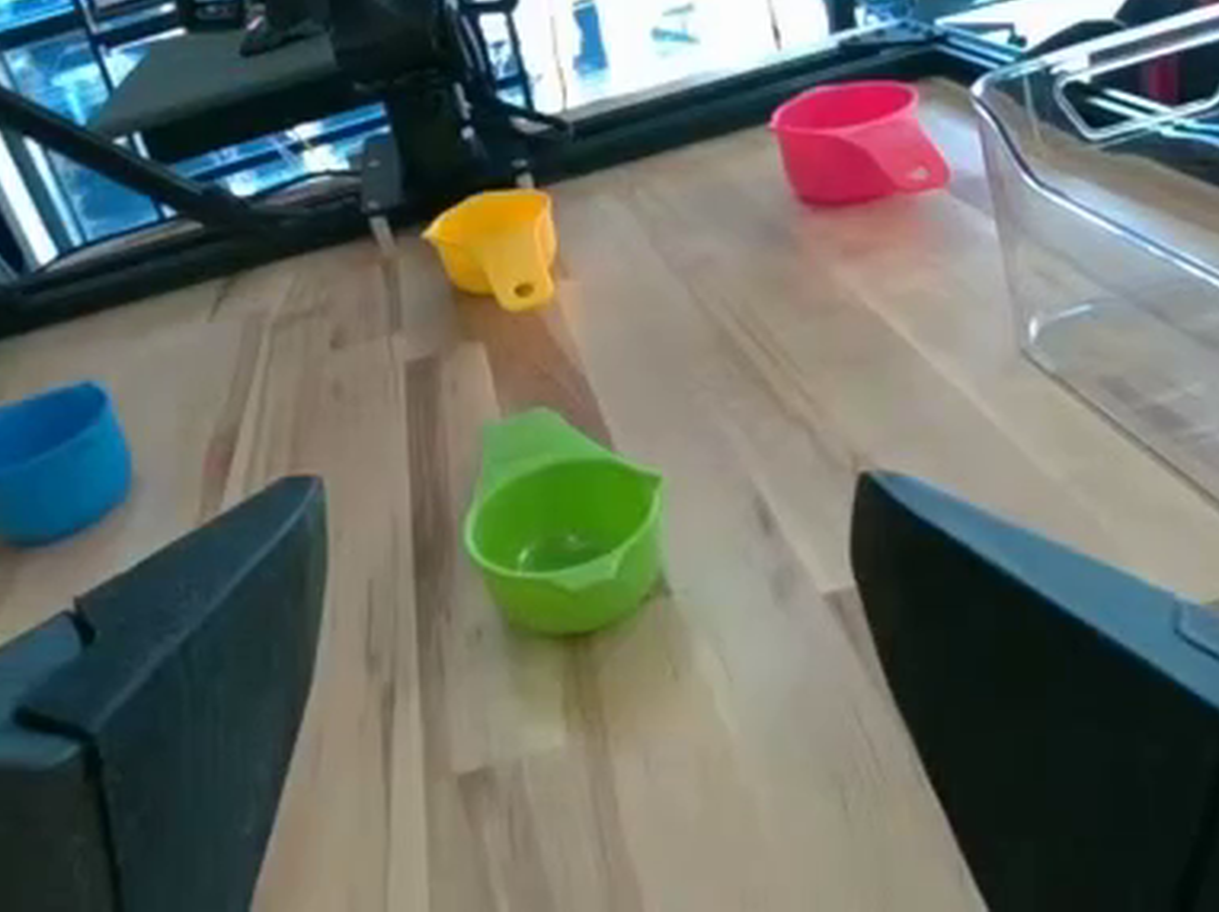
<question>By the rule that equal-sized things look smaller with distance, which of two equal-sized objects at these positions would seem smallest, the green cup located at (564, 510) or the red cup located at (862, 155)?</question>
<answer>the red cup</answer>
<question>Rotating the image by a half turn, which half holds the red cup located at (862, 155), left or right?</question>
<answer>left</answer>
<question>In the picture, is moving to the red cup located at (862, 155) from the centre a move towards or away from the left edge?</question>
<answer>away from</answer>
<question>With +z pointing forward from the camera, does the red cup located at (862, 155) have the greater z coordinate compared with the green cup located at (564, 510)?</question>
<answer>yes</answer>
